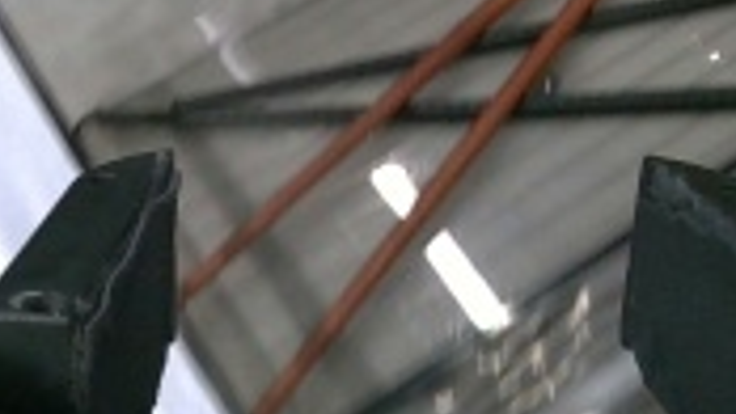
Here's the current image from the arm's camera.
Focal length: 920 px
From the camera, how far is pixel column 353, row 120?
Roughly 0.273 m.
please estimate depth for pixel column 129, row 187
Roughly 0.090 m.
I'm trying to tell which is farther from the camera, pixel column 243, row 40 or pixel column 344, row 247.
Pixel column 243, row 40.
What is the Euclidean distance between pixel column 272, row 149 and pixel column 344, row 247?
Around 0.040 m.
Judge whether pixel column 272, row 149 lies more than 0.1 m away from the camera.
yep
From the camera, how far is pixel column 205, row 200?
About 0.264 m from the camera.
